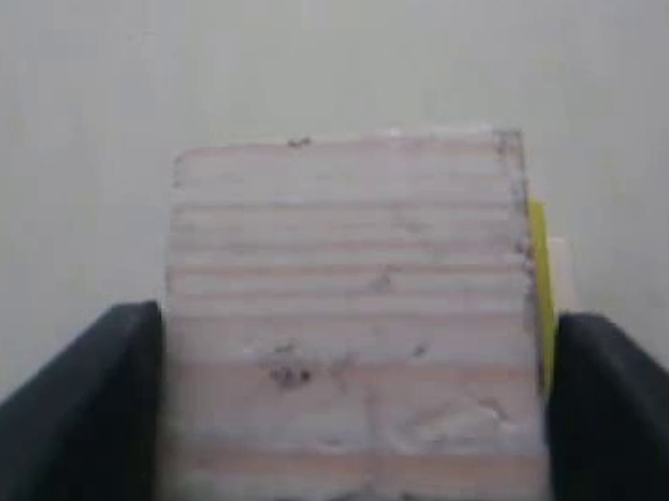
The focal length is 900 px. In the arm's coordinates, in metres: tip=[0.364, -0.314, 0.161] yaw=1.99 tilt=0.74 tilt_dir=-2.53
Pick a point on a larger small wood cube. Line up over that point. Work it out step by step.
Larger small wood cube: pixel (352, 323)
Where the gripper would land: (370, 376)
Offset right in the picture ~ -0.001 m
Offset up in the picture ~ 0.006 m
Picture right, in the arm's axes = (cos(yaw), sin(yaw)) = (cos(1.99), sin(1.99)) = (-0.407, 0.913)
Picture up, in the arm's axes = (-sin(yaw), cos(yaw)) = (-0.913, -0.407)
Move = offset right * picture right + offset up * picture up = -0.001 * (-0.407, 0.913) + 0.006 * (-0.913, -0.407) = (-0.005, -0.003) m
Target = tip + move = (0.364, -0.314) + (-0.005, -0.003) = (0.359, -0.317) m
Distance to move = sqrt((-0.005)**2 + (-0.003)**2) = 0.006 m
Lined up to begin with (within 0.02 m)? 0.006 < 0.02, so yes
